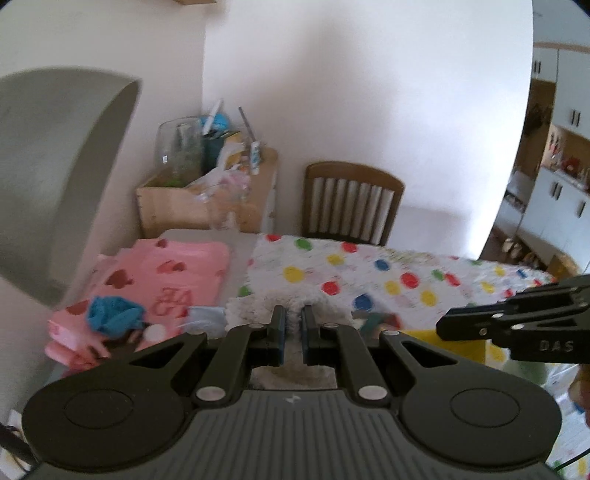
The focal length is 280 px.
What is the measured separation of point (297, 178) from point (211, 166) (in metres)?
0.525

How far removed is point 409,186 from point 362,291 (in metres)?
0.918

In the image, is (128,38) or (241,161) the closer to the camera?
(128,38)

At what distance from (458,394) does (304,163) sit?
1.225m

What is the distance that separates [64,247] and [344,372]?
0.184 metres

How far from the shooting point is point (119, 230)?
0.590 m

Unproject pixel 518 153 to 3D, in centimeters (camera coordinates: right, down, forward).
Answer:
(261.6, -107.1, 225.2)

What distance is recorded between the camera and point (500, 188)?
1.204m

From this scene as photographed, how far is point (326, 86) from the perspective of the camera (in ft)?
3.327

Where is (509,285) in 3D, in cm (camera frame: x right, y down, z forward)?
(58.8, 10.7, 57.2)

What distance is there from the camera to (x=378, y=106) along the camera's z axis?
1049mm

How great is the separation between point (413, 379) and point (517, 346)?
0.350 feet

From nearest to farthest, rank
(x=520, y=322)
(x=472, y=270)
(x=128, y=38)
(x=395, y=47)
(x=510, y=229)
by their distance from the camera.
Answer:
(x=520, y=322), (x=128, y=38), (x=472, y=270), (x=395, y=47), (x=510, y=229)

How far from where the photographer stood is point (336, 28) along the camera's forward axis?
34.09 inches

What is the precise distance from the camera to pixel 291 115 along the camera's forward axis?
108.9 cm

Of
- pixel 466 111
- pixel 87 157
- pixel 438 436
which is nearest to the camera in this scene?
pixel 438 436

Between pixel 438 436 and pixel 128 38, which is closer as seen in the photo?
pixel 438 436

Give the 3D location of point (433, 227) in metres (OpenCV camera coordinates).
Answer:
(0.766, -0.101, 1.361)

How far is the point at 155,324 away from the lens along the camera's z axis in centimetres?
40.2

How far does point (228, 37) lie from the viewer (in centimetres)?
88.8

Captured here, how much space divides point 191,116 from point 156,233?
55.1cm

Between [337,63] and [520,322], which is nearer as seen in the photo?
[520,322]

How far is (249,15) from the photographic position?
833 mm
